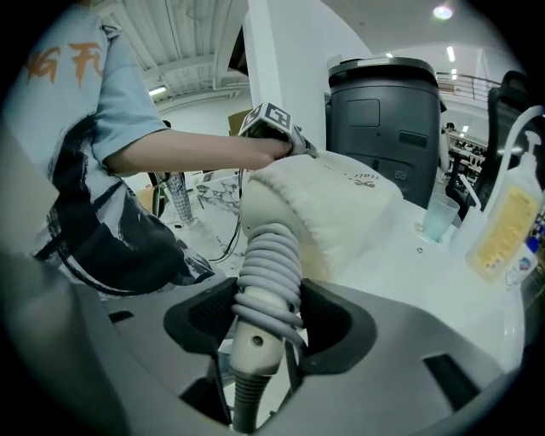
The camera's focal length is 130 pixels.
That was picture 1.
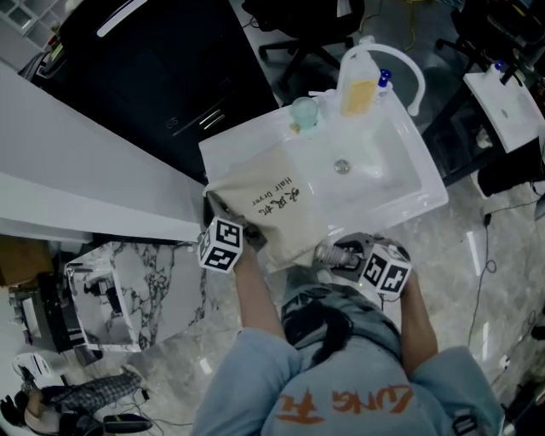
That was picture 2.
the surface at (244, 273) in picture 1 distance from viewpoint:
98 millimetres
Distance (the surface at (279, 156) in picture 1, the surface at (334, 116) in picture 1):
592 millimetres
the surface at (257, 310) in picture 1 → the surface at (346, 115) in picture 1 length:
762 millimetres
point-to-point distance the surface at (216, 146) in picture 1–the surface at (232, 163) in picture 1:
37 millimetres
